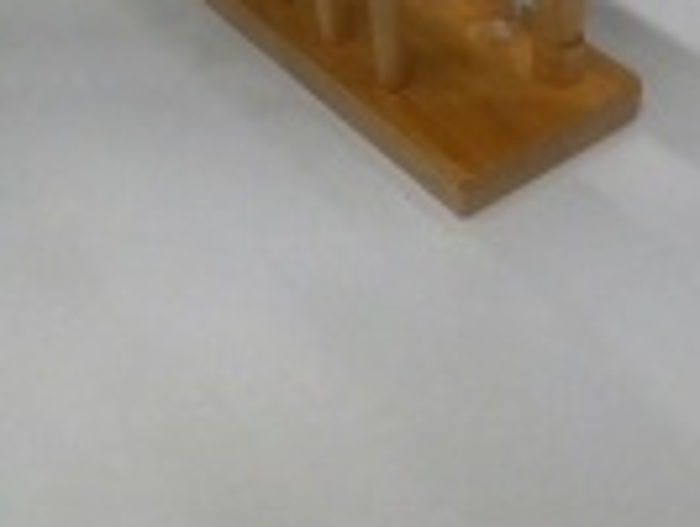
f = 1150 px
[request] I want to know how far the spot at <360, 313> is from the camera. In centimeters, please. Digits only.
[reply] 29.6
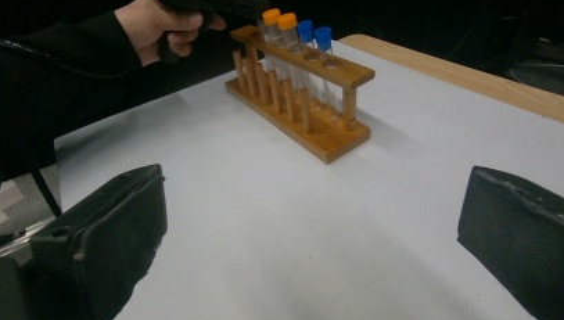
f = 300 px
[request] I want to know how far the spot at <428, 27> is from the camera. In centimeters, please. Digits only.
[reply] 136.4
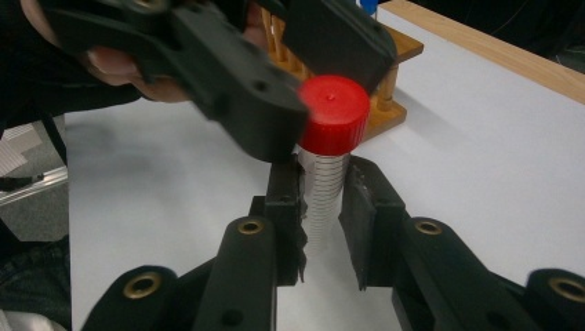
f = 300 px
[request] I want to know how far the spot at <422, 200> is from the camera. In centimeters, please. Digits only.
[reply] 25.0
